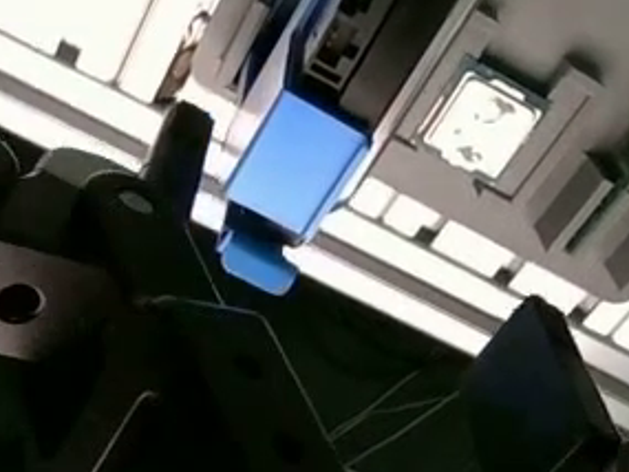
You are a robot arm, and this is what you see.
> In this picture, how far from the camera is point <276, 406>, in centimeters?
8.2
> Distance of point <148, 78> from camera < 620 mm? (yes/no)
Yes.
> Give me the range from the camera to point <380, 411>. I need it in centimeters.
147.8
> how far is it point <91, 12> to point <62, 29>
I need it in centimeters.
1.3
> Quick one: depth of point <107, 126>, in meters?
0.346
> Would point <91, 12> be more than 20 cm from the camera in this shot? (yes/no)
Yes.
